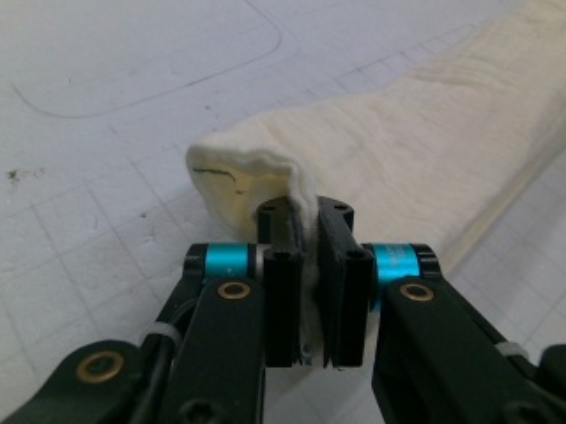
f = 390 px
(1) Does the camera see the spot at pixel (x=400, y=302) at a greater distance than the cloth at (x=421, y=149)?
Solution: No.
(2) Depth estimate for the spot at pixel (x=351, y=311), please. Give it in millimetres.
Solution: 80 millimetres.
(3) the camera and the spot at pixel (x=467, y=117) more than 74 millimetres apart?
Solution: Yes.
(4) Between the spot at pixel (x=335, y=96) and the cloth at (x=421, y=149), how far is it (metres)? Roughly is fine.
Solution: 0.06 metres.
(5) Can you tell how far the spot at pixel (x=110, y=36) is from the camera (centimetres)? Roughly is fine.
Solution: 20 centimetres.
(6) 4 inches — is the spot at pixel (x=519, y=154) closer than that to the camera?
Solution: No.
